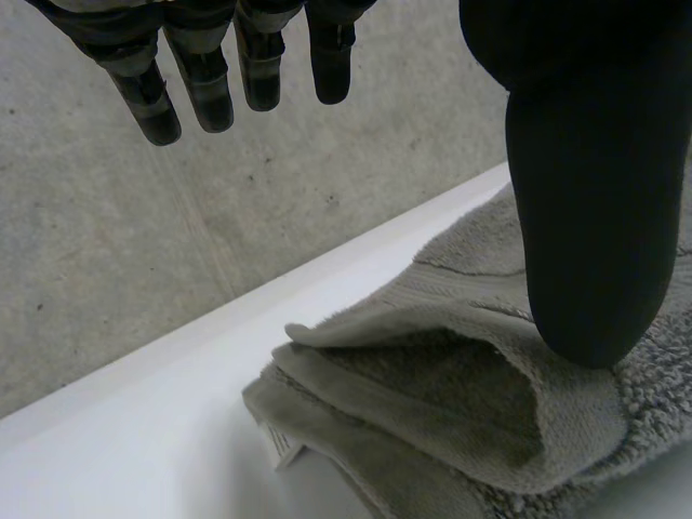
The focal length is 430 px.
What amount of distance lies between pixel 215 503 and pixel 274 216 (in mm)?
437

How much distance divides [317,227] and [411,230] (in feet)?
0.49

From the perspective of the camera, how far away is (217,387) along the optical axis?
15.95 inches

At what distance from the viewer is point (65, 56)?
0.52 metres

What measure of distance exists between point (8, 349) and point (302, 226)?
403mm

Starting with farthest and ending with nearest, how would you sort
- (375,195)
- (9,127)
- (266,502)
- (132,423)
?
(375,195) → (9,127) → (132,423) → (266,502)

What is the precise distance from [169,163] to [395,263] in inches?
13.16

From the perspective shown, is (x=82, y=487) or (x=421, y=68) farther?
(x=421, y=68)

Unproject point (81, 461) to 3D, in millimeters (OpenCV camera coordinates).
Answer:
(-221, 165, 350)

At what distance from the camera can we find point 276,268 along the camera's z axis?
64.9 cm

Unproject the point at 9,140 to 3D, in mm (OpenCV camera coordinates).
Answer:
(-392, -143, 489)

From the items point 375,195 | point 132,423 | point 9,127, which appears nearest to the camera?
point 132,423

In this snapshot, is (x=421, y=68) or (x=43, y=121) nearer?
(x=43, y=121)

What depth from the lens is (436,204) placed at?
75.4 centimetres

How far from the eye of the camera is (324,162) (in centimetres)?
69.1

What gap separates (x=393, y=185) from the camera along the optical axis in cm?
75.7

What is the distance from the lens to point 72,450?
370 mm

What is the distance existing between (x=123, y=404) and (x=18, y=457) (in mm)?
92

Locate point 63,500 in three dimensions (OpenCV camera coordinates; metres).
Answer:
(-0.208, 0.174, 0.309)

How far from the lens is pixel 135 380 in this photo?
46.6 centimetres

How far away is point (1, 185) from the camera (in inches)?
19.09

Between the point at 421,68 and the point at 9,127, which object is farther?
the point at 421,68

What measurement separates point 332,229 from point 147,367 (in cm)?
34.2
